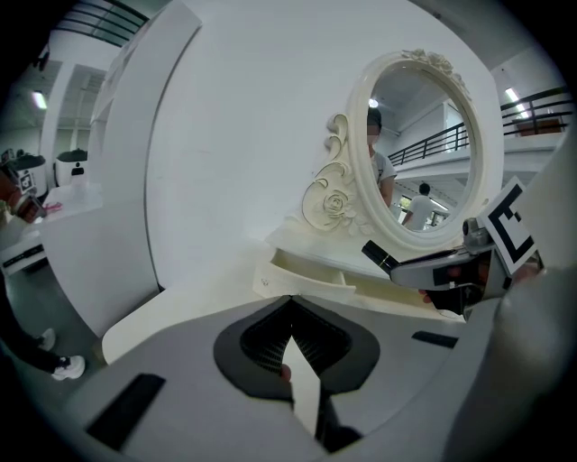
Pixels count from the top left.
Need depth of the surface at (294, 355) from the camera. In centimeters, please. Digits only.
14.4
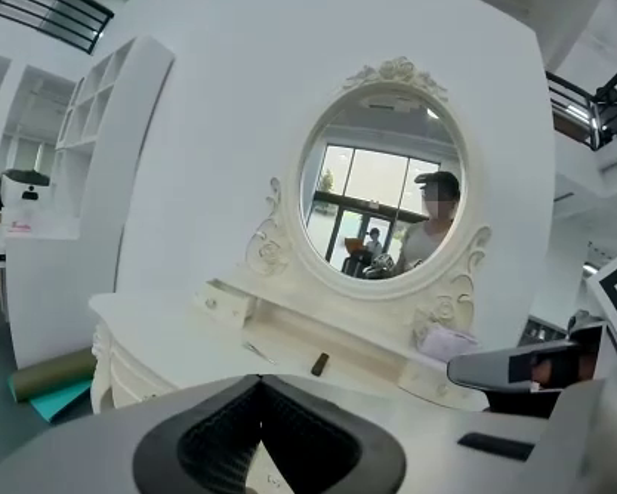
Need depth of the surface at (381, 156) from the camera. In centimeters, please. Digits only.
63.4
